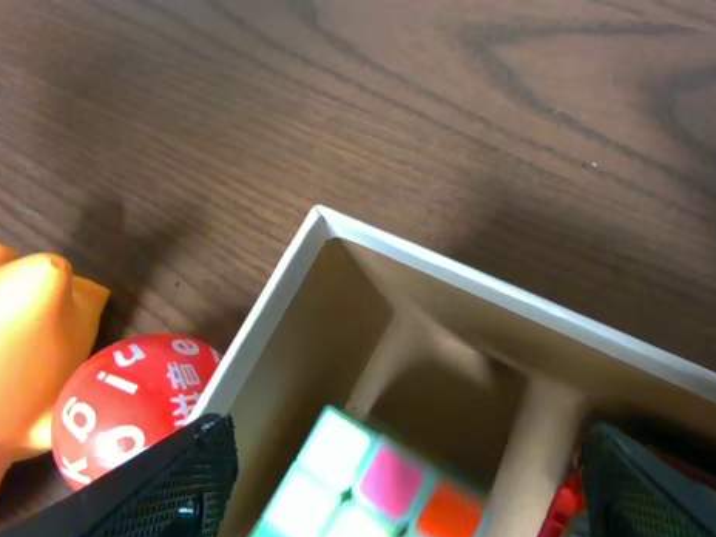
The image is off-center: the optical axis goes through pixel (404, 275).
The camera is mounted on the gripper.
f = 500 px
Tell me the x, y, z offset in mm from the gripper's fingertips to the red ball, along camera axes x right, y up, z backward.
(-88, -4, -65)
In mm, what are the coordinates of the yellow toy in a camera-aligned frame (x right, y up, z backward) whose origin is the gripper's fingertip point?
(-146, 22, -89)
